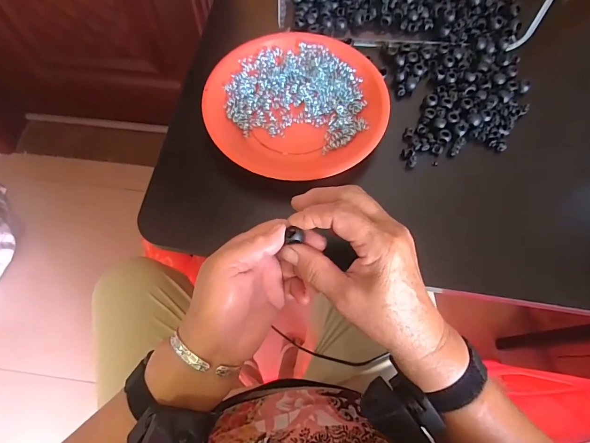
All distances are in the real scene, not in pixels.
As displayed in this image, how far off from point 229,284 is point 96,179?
1.21m

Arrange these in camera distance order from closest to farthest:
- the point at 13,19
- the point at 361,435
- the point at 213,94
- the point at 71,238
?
1. the point at 361,435
2. the point at 213,94
3. the point at 13,19
4. the point at 71,238

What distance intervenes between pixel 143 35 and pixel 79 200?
65.7 cm

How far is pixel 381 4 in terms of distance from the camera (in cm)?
44.1

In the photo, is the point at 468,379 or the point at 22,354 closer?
the point at 468,379

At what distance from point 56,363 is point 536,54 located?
1.53 metres

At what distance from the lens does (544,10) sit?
1.306ft

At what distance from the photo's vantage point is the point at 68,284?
122.4cm

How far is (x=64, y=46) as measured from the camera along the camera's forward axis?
98.9 cm

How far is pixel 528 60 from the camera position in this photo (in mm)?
562

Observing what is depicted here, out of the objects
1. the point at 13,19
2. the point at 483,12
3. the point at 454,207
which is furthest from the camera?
the point at 13,19

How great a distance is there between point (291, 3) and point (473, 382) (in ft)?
1.48

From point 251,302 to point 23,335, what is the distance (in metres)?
1.26

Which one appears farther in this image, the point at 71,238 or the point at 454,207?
the point at 71,238

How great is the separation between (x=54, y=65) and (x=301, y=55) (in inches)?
41.57

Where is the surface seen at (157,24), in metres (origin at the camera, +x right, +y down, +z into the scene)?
(-0.362, -0.516, 0.893)

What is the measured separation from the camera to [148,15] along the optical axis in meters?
0.87

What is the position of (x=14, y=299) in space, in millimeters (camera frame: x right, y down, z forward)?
(-941, 262, 1118)

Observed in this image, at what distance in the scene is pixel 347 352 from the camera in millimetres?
460

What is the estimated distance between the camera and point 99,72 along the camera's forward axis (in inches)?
42.77

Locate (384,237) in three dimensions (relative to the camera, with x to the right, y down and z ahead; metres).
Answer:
(0.060, 0.011, 0.236)

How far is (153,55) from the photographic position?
0.97m

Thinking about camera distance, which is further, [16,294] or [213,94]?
[16,294]
